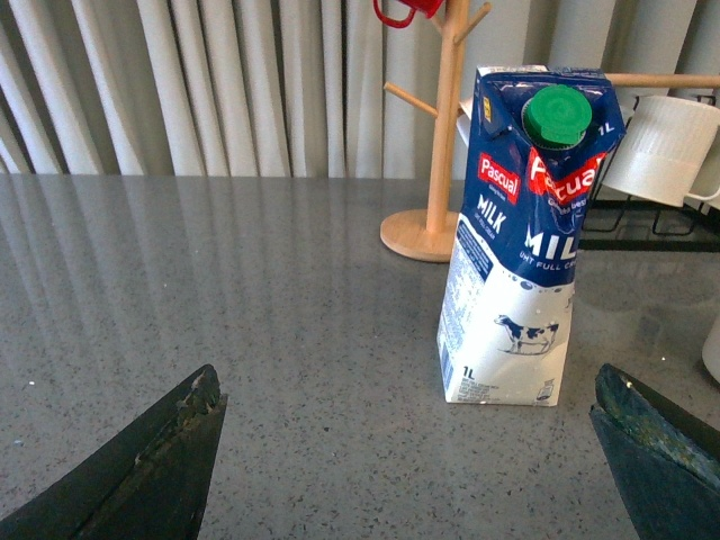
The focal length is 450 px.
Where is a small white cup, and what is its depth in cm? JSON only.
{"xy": [664, 149], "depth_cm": 44.2}
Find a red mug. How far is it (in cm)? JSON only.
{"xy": [384, 17], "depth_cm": 41.9}
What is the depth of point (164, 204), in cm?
62.7
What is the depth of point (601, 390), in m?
0.096
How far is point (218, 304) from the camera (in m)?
0.404
